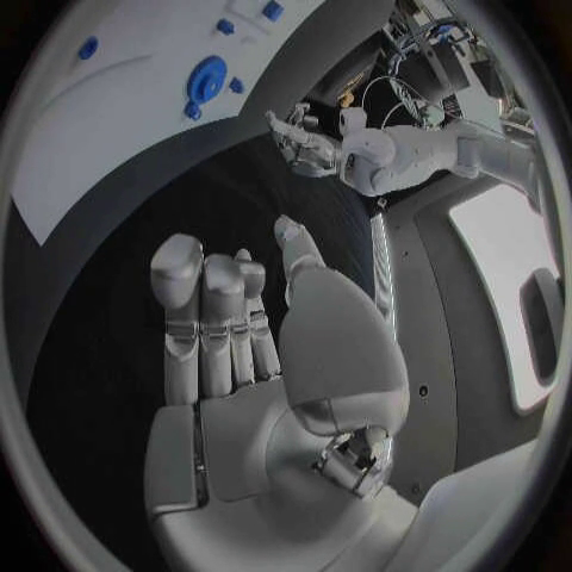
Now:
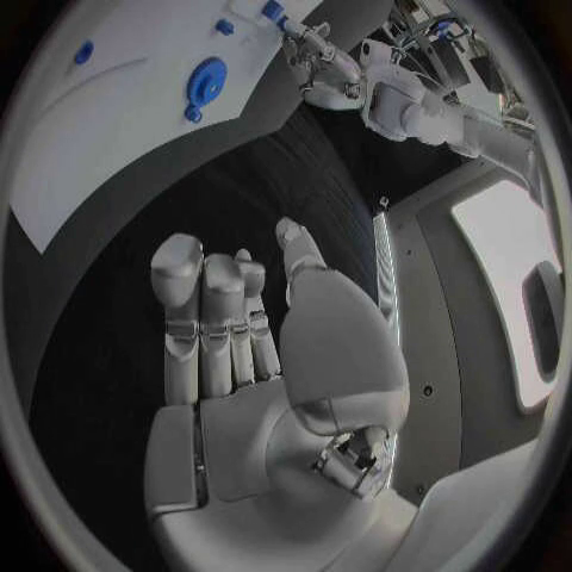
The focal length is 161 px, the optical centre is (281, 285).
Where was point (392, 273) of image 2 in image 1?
[389, 274]
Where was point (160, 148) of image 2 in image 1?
[160, 144]
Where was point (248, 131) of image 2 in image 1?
[247, 130]
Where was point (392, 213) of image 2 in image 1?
[390, 214]
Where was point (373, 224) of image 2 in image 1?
[371, 225]
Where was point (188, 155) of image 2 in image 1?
[188, 152]
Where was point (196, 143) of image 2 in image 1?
[195, 140]
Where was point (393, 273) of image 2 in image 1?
[390, 274]
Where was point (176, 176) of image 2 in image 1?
[176, 173]
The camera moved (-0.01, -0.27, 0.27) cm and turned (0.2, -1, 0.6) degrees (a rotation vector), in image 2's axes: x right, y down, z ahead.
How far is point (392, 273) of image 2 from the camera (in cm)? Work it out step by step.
In image 1: (389, 274)
Lens distortion: too large to triangulate
Depth by eye ~ 172.3 cm
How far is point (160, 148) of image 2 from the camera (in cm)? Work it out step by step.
In image 1: (160, 144)
Lens distortion: too large to triangulate
Depth by eye ~ 16.4 cm
